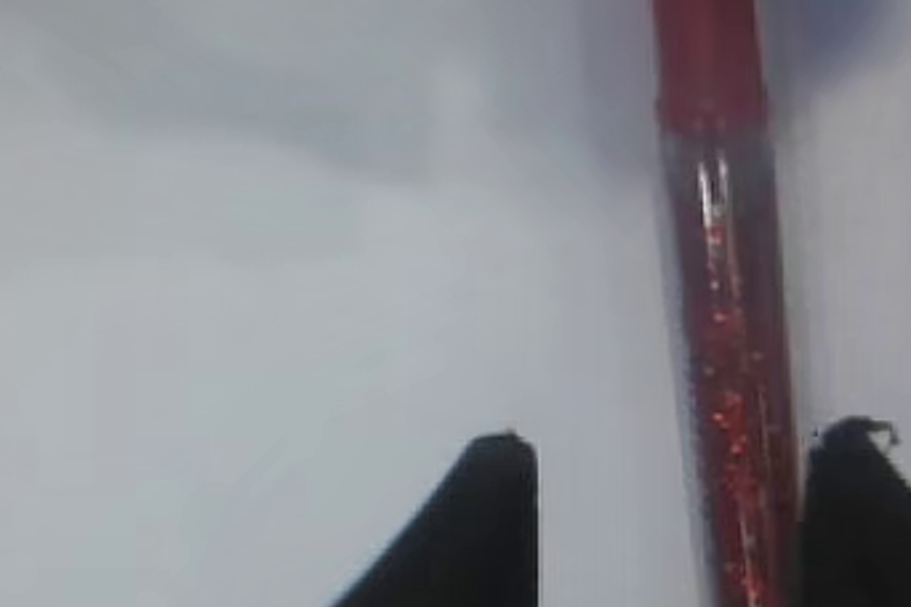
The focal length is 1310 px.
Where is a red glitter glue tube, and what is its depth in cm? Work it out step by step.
Pixel: (715, 129)
Endpoints: (682, 298), (782, 287)
Apparent size = sqrt((782 - 682)**2 + (298 - 287)**2) = 101 px
Physical size ~ 1.3 cm
Distance from the camera = focal length * physical size / apparent size = 1310 * 1.3 / 101 = 16.9 cm
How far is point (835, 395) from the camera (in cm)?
18.4
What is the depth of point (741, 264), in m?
0.166
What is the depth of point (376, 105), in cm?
16.7
